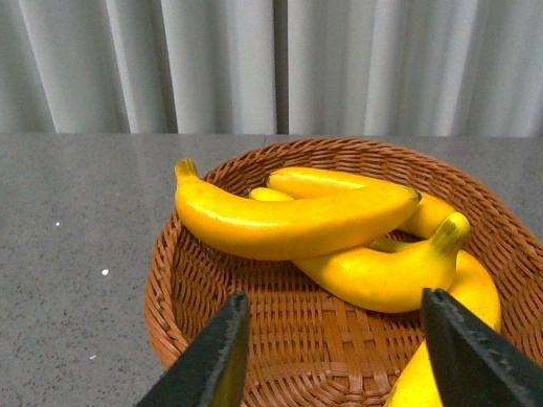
Query: Which one is deeper in the image, pixel <166, 37> or pixel <397, 335>?
Result: pixel <166, 37>
Query: Which is at less depth: pixel <92, 4> or pixel <526, 401>?
Result: pixel <526, 401>
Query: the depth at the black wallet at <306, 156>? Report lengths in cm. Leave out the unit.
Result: No black wallet in this image
